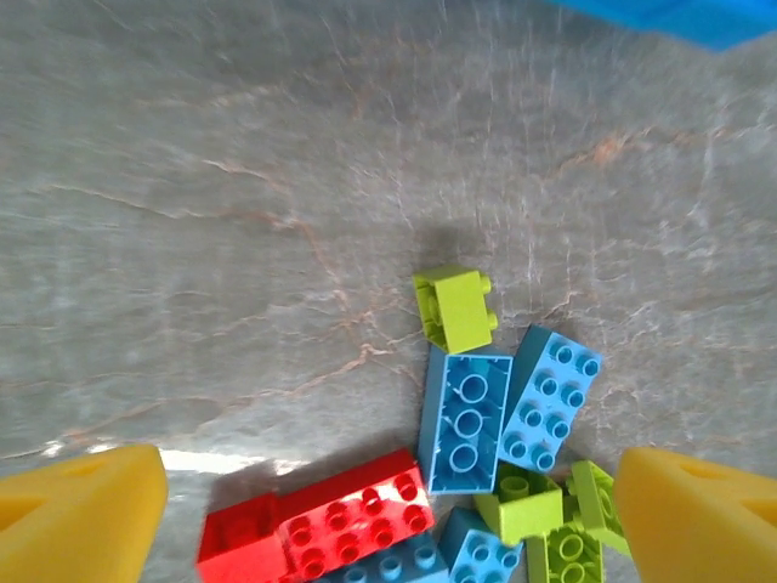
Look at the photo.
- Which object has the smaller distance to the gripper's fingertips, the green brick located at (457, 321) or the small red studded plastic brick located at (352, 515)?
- the green brick
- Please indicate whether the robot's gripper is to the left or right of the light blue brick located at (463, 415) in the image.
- left
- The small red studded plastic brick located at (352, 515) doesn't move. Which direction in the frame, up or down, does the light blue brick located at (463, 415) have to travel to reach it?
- down
